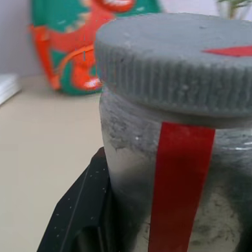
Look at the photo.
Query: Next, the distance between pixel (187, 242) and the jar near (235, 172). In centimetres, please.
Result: 2.1
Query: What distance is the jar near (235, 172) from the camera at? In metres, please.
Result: 0.051
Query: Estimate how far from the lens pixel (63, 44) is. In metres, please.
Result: 0.454
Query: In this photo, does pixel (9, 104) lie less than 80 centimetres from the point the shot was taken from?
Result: Yes.
